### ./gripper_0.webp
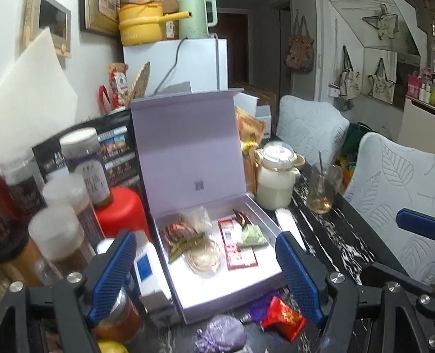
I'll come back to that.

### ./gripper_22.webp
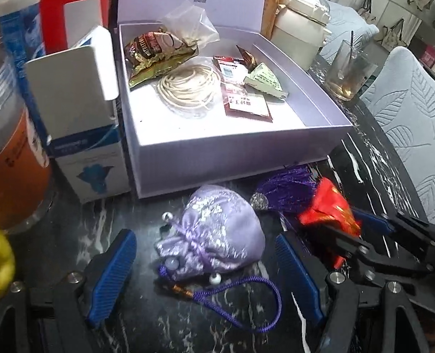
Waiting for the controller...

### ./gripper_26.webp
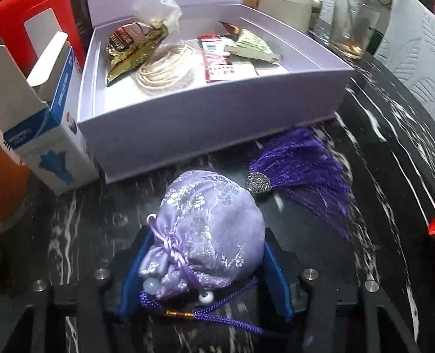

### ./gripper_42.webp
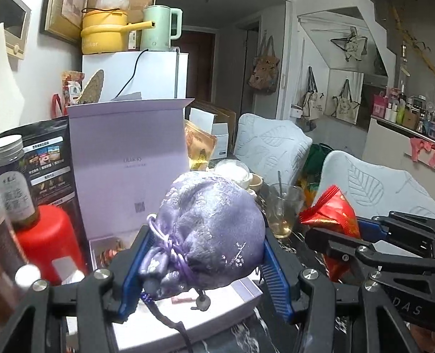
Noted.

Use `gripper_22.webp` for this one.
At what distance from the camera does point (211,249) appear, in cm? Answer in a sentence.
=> Point (211,249) lies at roughly 12.2 centimetres from the camera.
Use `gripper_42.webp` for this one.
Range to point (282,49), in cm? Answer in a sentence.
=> The camera is separated from point (282,49) by 183.8 centimetres.
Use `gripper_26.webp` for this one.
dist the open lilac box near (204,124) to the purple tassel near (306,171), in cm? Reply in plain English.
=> Straight-line distance, the open lilac box near (204,124) to the purple tassel near (306,171): 8.1 centimetres.
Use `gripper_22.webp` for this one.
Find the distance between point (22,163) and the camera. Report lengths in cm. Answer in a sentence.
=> Point (22,163) has a depth from the camera of 9.1 centimetres.
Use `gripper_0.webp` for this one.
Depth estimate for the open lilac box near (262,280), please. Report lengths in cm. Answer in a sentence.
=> Measured from the camera, the open lilac box near (262,280) is 31.4 centimetres away.
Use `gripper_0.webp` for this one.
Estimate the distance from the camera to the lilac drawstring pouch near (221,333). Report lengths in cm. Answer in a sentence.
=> Judging by eye, the lilac drawstring pouch near (221,333) is 25.6 centimetres from the camera.
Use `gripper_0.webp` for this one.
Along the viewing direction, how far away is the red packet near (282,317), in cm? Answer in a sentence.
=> Relative to the camera, the red packet near (282,317) sits at a depth of 27.3 centimetres.
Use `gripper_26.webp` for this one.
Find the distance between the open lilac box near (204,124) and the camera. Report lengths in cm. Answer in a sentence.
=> The distance from the camera to the open lilac box near (204,124) is 14.3 centimetres.
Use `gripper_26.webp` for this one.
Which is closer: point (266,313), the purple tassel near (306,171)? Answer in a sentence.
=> When point (266,313) and the purple tassel near (306,171) are compared by distance to the camera, the closer is point (266,313).
